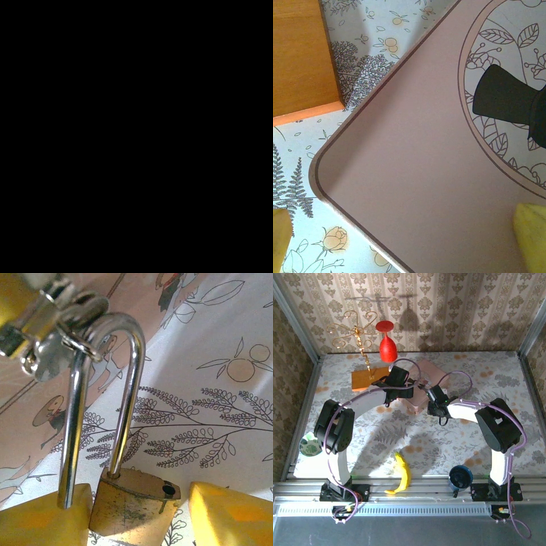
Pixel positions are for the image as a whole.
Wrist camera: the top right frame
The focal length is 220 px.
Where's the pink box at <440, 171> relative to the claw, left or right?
Right
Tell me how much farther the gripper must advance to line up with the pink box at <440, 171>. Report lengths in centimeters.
1.1 cm
